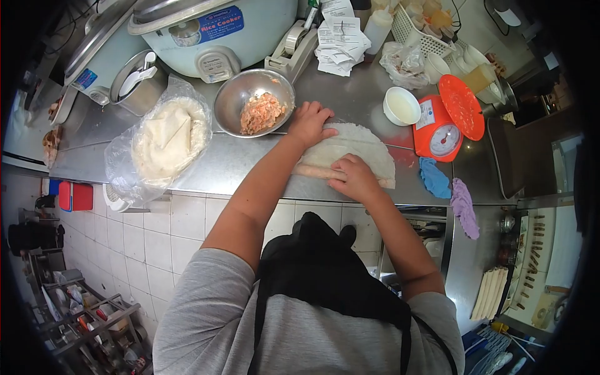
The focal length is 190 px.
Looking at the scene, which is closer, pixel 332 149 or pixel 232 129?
pixel 232 129

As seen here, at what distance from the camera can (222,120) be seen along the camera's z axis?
35.8cm

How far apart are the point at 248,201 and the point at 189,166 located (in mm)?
243

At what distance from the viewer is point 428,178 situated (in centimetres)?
41.0

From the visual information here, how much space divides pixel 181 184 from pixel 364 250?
1154mm

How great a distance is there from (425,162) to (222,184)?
0.506 meters

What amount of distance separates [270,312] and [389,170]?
0.391m

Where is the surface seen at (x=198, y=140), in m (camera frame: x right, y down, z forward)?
(-0.229, -0.112, 0.395)

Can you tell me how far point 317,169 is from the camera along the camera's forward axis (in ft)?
1.307

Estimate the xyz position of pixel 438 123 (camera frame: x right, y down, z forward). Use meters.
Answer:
(0.342, -0.159, 0.353)

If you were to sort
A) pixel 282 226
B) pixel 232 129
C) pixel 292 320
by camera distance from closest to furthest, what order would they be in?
pixel 292 320 → pixel 232 129 → pixel 282 226

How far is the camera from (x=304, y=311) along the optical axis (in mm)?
180

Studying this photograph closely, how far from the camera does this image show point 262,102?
0.408 meters

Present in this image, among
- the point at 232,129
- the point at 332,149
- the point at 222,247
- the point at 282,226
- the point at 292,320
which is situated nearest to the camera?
the point at 292,320

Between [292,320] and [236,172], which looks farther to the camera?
[236,172]

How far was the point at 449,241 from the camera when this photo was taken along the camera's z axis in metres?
0.432

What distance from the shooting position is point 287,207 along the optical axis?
1.216 meters

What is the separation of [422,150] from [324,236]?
1.611 ft

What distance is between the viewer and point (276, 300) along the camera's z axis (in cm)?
18.3

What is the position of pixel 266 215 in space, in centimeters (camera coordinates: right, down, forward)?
(-4.8, 4.3, 29.5)

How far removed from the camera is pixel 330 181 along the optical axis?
0.388 metres

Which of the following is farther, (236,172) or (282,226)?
(282,226)

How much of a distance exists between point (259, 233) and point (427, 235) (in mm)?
783
